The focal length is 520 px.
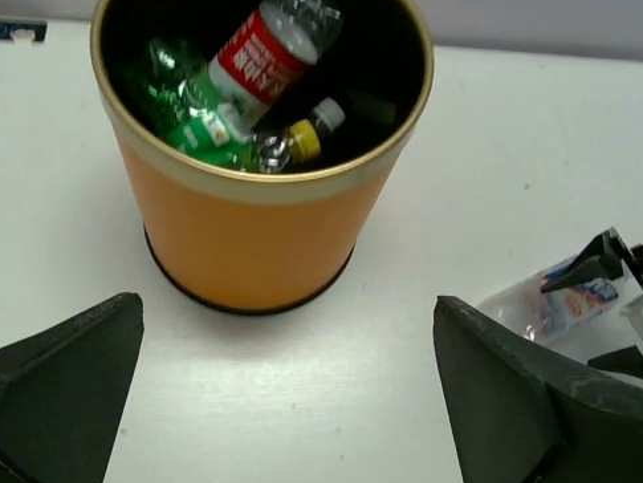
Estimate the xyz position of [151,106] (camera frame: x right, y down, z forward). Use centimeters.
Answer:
(-12.3, -9.8, 37.4)

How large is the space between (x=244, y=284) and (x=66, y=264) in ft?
0.669

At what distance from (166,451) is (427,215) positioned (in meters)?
0.374

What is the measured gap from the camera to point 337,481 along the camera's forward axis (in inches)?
18.88

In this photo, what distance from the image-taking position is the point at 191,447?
1.543ft

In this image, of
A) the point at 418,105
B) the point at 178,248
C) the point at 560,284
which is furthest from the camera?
the point at 560,284

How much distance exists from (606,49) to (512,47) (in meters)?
0.143

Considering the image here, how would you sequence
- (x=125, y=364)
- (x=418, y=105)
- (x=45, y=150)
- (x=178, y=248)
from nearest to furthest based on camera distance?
(x=125, y=364) < (x=418, y=105) < (x=178, y=248) < (x=45, y=150)

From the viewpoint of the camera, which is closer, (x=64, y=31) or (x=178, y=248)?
(x=178, y=248)

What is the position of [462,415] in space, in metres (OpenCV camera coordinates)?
(0.033, 0.041, 0.121)

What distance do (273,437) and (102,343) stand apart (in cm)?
40.1

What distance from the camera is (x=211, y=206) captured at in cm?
32.5

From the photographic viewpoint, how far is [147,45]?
0.378 meters

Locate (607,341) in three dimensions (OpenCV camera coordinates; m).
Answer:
(0.316, 0.111, 0.579)

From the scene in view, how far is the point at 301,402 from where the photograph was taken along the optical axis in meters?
0.503

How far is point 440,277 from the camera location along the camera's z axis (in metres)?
0.581

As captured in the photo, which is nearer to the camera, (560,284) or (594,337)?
(560,284)

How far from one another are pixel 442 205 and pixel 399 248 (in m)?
0.082

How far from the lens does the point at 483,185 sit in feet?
2.103

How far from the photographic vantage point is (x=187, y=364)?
500 millimetres

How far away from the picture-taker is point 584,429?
0.222 ft

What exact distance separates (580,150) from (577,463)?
2.307 ft
